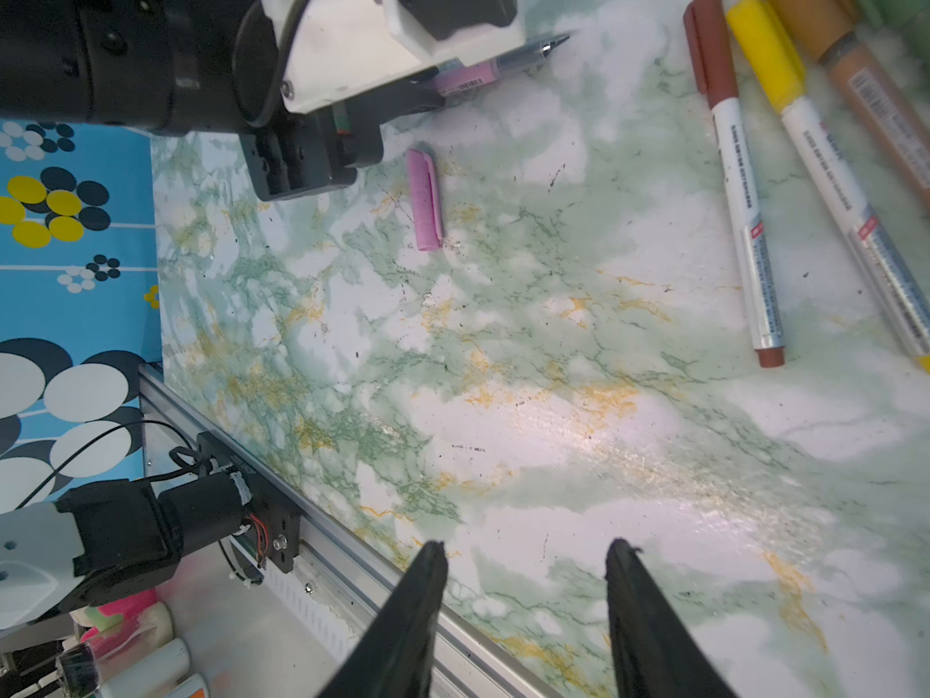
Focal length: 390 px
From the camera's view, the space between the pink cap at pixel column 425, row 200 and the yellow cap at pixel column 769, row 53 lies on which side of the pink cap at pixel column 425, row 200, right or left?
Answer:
right
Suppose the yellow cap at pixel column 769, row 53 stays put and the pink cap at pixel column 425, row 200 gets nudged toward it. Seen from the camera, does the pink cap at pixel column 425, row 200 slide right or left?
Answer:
right
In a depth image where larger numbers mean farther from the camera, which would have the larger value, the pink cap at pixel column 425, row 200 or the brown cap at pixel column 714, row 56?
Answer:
the pink cap
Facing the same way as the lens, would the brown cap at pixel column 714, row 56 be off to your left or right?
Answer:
right
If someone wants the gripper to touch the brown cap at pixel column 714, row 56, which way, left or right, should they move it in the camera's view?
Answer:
right
